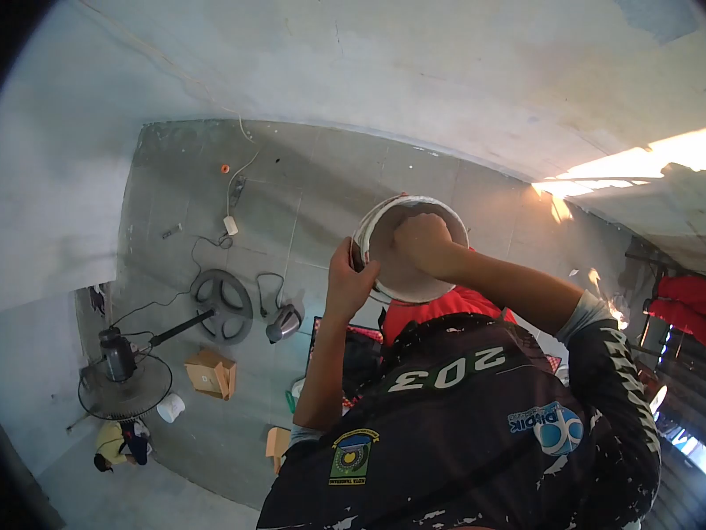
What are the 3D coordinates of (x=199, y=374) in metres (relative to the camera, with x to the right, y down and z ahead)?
(-0.963, 0.666, 1.385)

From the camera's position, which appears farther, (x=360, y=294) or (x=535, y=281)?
(x=360, y=294)

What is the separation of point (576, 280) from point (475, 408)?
1.716 meters

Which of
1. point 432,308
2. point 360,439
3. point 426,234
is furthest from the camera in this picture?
point 432,308

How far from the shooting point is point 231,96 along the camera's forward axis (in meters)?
1.022

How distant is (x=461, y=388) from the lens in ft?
0.775

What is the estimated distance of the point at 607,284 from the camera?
1.263 meters

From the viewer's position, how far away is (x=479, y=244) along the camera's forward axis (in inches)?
51.75

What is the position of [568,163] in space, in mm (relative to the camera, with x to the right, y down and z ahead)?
(951, -467, 866)

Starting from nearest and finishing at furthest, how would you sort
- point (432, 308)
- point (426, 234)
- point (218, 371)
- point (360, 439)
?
point (360, 439) → point (426, 234) → point (432, 308) → point (218, 371)

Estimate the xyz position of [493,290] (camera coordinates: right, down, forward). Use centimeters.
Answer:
(18.6, 3.4, 32.6)

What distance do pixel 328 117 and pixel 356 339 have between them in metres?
1.163

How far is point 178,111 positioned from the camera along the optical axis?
1.248m

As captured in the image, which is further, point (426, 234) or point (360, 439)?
point (426, 234)

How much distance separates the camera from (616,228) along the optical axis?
3.970 feet

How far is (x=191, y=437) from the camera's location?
1663mm

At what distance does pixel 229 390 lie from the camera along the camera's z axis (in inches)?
58.90

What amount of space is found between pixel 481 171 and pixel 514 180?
23.3 centimetres

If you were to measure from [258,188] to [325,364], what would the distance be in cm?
126.3

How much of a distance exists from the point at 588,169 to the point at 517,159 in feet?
1.194

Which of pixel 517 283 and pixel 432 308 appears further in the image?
pixel 432 308

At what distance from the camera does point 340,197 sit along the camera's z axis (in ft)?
4.545

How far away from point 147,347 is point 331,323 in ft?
3.299
